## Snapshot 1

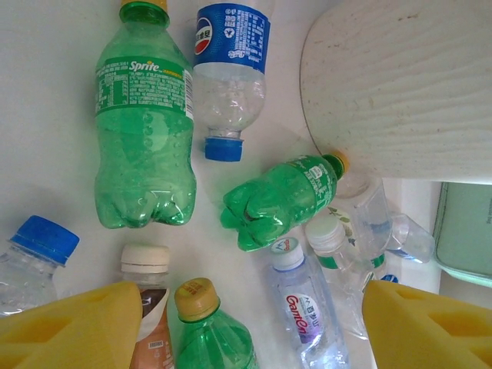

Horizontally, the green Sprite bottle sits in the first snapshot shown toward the left.
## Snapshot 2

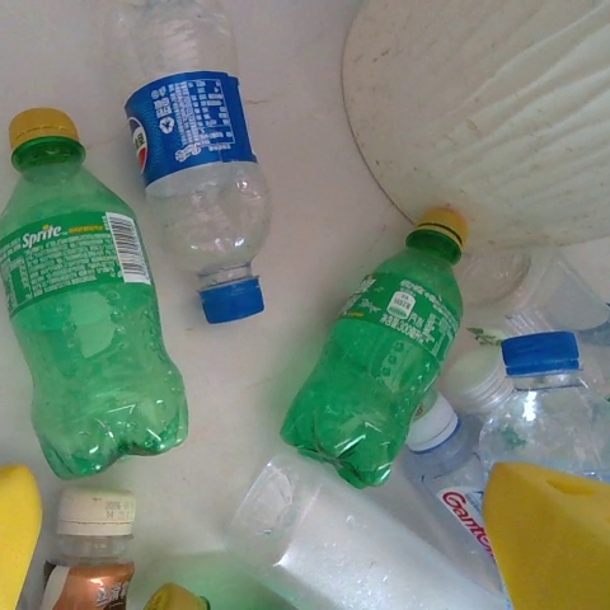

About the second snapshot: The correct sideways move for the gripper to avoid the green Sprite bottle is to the right.
